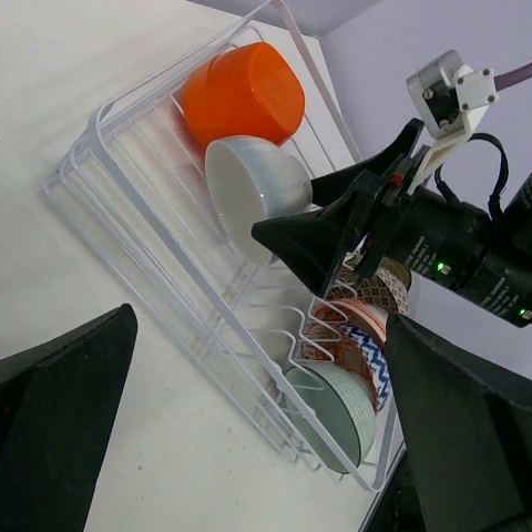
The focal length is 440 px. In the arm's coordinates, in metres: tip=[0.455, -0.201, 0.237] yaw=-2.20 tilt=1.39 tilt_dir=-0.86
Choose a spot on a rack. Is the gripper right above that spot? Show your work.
Rack: at (129, 191)
Spot straight below the gripper: (2, 375)
Offset right in the image ≈ 0.004 m
Offset up in the image ≈ 0.097 m
Image right, in the arm's axes = (cos(yaw), sin(yaw)) = (cos(-2.20), sin(-2.20)) = (-0.589, -0.808)
Image up, in the arm's axes = (-sin(yaw), cos(yaw)) = (0.808, -0.589)
Move = offset right · image right + offset up · image up = 0.004 · (-0.589, -0.808) + 0.097 · (0.808, -0.589) = (0.076, -0.060) m
New position = tip + move = (0.455, -0.201) + (0.076, -0.060) = (0.531, -0.261) m
Length of the move = √(0.076² + (-0.060)²) = 0.097 m
Lined up (within 0.02 m)? 0.097 ≥ 0.02, so no
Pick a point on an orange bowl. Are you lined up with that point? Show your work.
Orange bowl: at (245, 93)
Spot straight below the gripper: (2, 375)
Offset right in the image ≈ 0.106 m
Offset up in the image ≈ 0.259 m
Image right, in the arm's axes = (cos(yaw), sin(yaw)) = (cos(-2.20), sin(-2.20)) = (-0.589, -0.808)
Image up, in the arm's axes = (-sin(yaw), cos(yaw)) = (0.808, -0.589)
Move = offset right · image right + offset up · image up = 0.106 · (-0.589, -0.808) + 0.259 · (0.808, -0.589) = (0.147, -0.238) m
New position = tip + move = (0.455, -0.201) + (0.147, -0.238) = (0.602, -0.439) m
Length of the move = √(0.147² + (-0.238)²) = 0.280 m
Lined up (within 0.02 m)? 0.280 ≥ 0.02, so no
